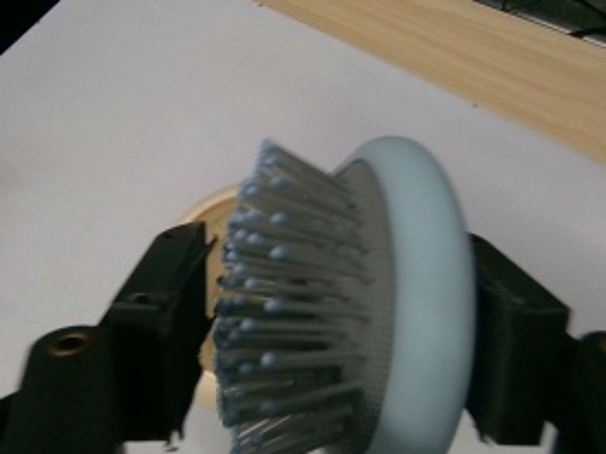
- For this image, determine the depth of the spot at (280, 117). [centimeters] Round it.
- 35 centimeters.
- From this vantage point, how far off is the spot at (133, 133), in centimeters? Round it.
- 37 centimeters.
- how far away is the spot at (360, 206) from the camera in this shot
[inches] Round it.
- 4 inches.
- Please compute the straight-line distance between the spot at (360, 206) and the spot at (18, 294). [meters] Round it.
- 0.32 meters.
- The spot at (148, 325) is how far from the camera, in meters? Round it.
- 0.07 meters.
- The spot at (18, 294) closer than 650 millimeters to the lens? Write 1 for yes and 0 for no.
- 1
